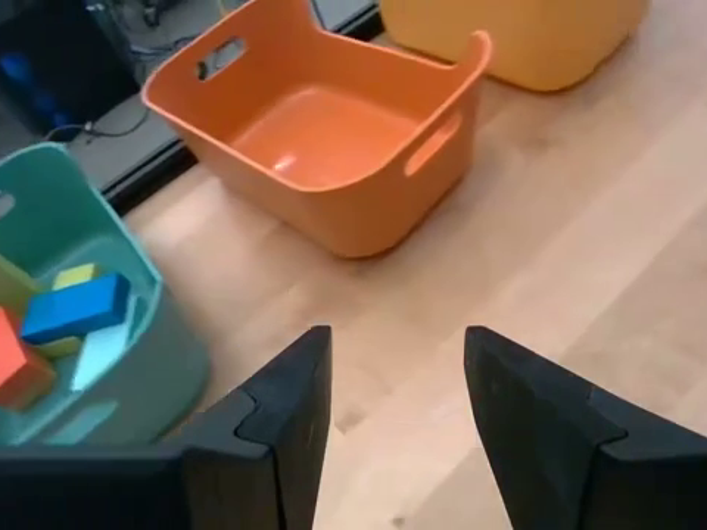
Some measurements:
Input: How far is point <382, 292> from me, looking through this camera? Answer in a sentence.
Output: Measured from the camera, point <382, 292> is 27.5 centimeters away.
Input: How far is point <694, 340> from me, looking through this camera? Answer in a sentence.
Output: Measured from the camera, point <694, 340> is 22.1 centimeters away.
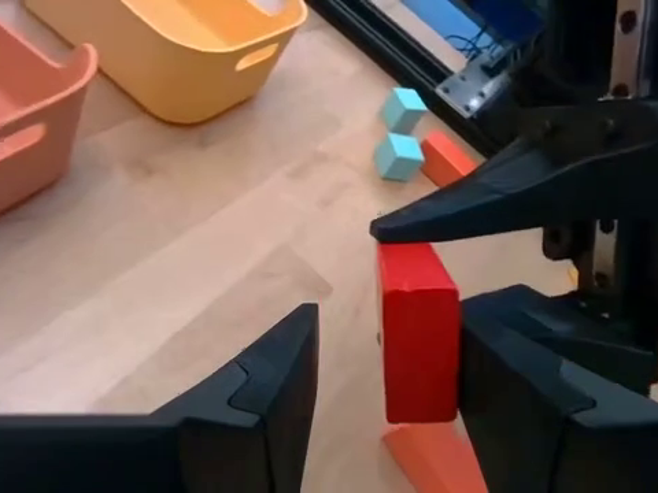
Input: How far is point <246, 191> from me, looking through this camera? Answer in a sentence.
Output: Measured from the camera, point <246, 191> is 32.9 centimeters away.
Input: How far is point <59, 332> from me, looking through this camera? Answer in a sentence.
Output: Measured from the camera, point <59, 332> is 22.7 centimeters away.
